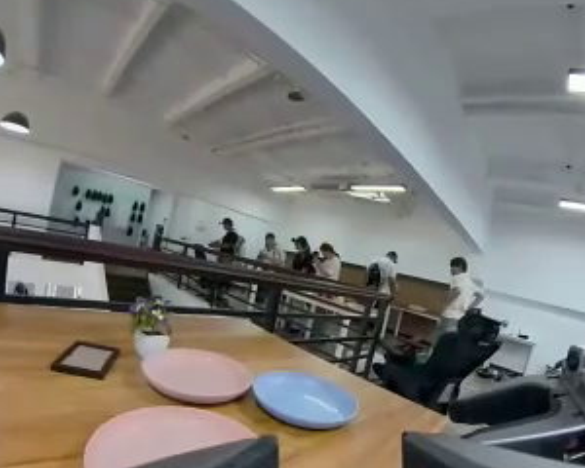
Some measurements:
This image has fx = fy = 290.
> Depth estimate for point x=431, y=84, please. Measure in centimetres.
The camera is 261.2 cm from point x=431, y=84.
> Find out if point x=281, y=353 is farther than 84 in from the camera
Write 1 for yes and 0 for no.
0
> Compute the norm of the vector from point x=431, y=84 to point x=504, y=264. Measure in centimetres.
About 351.2 cm.
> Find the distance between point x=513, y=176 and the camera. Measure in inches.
Roughly 153.8 in.
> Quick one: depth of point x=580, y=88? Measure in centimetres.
Roughly 149.4 cm.
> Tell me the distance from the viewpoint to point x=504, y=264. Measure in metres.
Approximately 4.350 m.
